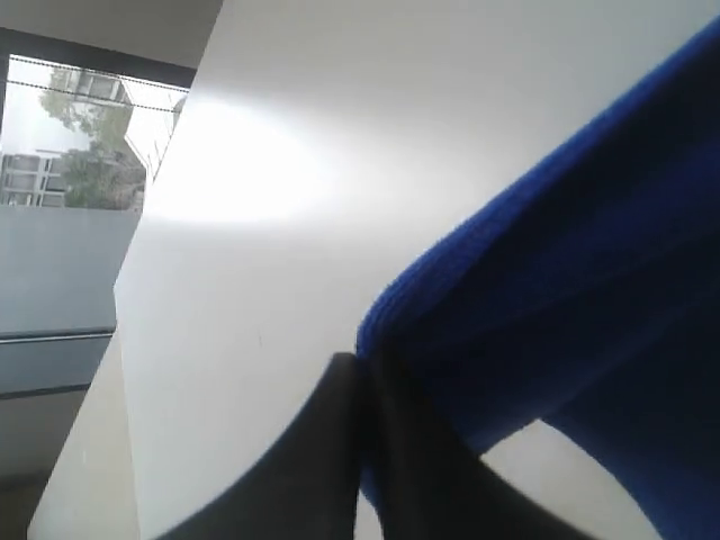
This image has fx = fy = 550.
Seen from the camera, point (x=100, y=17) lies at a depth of 897mm.
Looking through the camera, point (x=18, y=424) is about 2129mm away.
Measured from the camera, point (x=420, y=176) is 271mm away.
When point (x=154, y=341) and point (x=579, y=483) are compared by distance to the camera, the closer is point (x=579, y=483).
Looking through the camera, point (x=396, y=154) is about 287mm away.
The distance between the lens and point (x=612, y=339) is 163mm.
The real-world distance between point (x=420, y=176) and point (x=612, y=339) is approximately 132mm.
